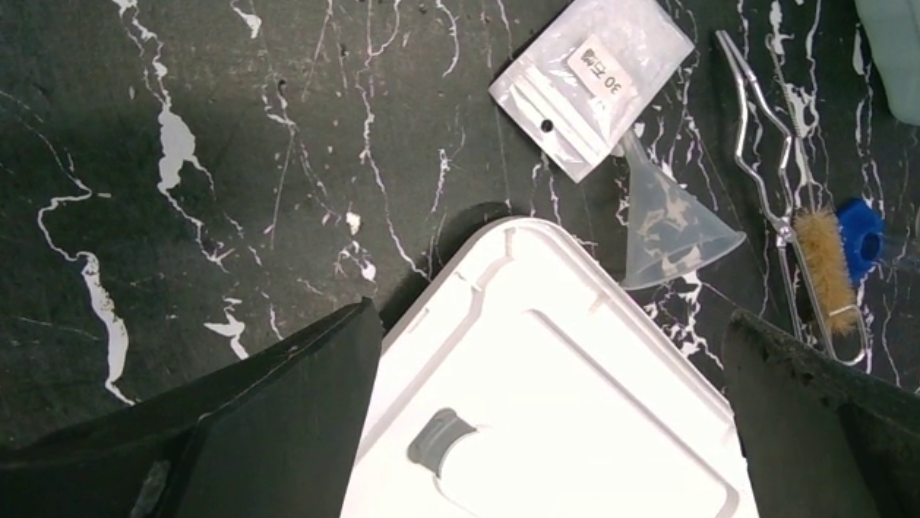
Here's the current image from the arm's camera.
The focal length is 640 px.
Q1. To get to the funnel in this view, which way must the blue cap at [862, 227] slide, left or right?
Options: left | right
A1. left

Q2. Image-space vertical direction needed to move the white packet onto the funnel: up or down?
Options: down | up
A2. down

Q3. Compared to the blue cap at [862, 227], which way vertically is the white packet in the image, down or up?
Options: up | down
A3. up

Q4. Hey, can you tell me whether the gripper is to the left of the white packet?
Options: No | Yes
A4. Yes

